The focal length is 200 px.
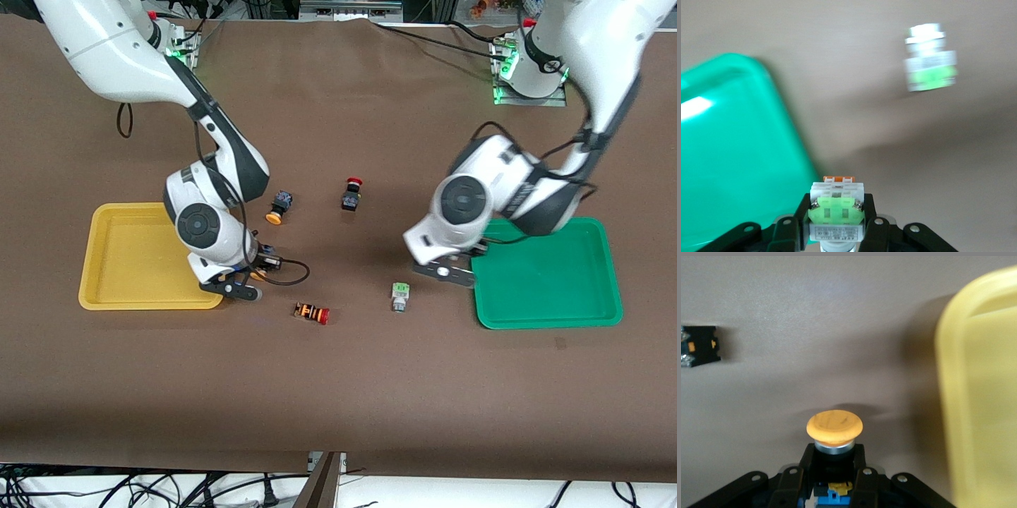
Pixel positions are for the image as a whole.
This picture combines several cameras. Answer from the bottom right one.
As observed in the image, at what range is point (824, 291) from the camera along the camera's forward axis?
15.8cm

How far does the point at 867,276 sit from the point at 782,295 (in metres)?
0.069

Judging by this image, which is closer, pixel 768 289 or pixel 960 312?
pixel 960 312

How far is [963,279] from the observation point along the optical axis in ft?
0.484

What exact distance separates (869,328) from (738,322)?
0.363 feet

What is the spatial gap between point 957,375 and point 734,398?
190 mm

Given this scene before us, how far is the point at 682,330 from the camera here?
14.5 centimetres

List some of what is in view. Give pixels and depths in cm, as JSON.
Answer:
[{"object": "yellow button", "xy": [834, 428], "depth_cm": 13.6}]

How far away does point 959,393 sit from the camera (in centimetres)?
14.0

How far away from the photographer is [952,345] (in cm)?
13.1

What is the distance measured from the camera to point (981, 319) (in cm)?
15.2

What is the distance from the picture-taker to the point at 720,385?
188 mm

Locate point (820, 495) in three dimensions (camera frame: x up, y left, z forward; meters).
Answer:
(-0.074, 0.020, 0.134)

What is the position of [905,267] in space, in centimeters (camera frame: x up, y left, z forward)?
(8.5, -4.1, 14.9)

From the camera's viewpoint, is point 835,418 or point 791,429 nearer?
point 835,418

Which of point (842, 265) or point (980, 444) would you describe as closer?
point (842, 265)

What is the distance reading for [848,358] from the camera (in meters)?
0.171

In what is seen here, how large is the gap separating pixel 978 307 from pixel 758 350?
175 millimetres
